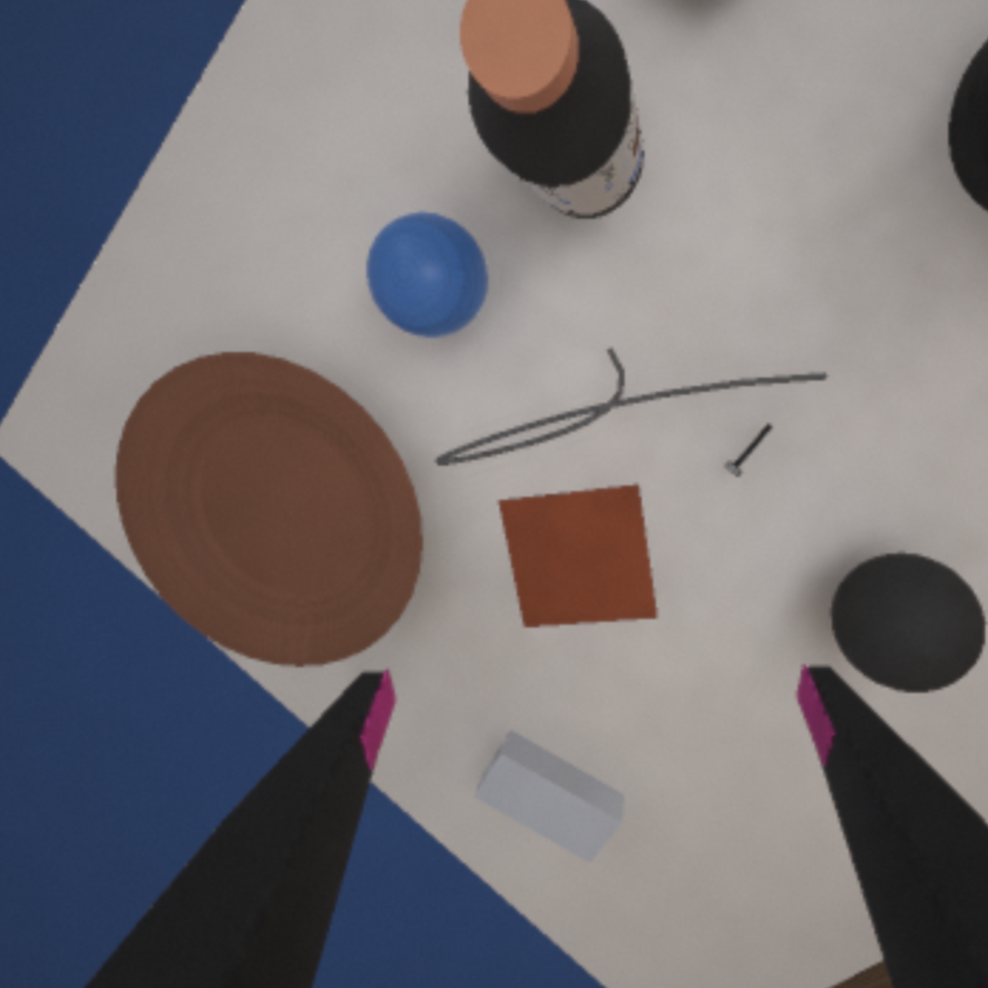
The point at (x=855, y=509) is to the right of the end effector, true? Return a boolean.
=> true
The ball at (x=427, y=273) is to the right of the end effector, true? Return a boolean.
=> false
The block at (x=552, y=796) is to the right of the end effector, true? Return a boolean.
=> false
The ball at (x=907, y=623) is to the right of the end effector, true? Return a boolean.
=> true
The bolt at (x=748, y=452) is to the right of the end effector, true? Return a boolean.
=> true
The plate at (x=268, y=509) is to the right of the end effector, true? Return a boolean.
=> false
